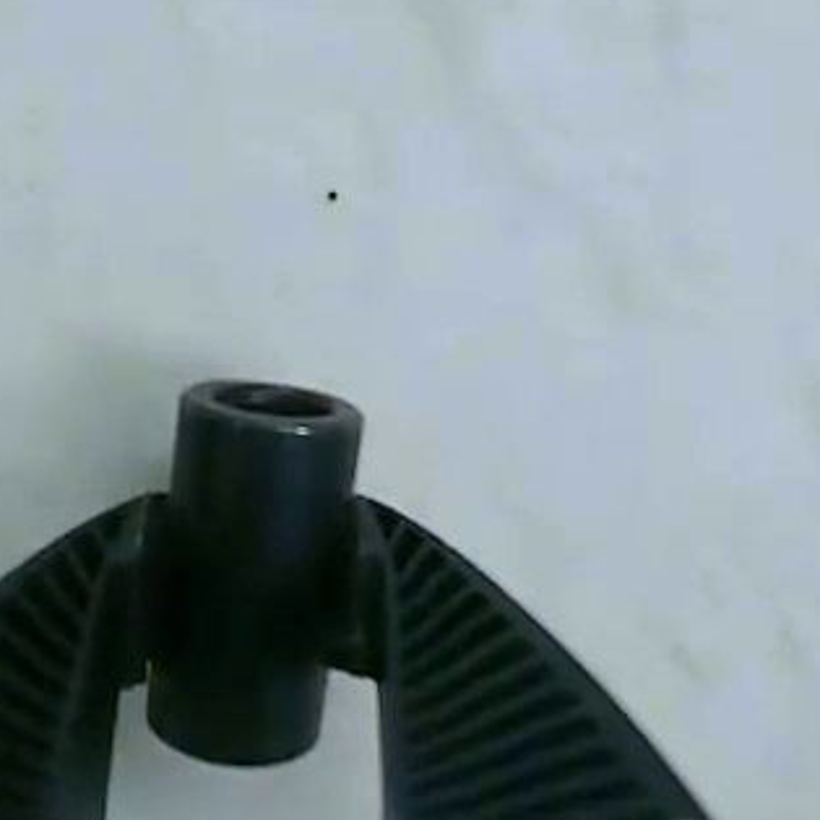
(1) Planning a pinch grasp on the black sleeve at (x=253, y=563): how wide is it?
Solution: About 2.4 centimetres, judging by the image.
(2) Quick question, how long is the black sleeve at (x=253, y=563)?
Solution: Probably 3.8 centimetres.
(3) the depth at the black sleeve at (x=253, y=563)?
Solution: Roughly 11.4 centimetres.
